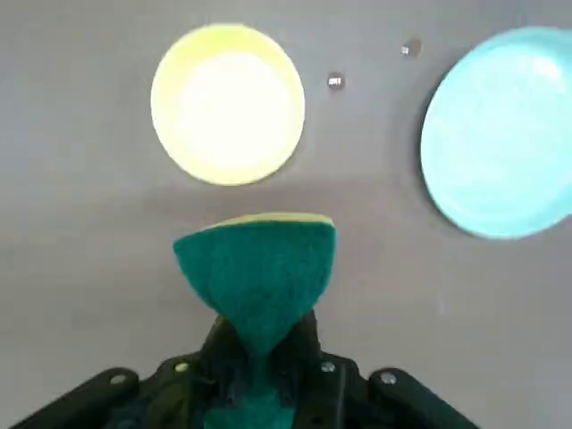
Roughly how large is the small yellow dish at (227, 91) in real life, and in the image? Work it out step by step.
Actual span ≈ 12.3 cm
Edge pixels: (227, 24), (227, 184)
Span in pixels = 184 − 24 = 160 px
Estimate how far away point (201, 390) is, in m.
0.100
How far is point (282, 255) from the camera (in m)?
0.129
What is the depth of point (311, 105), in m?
0.316
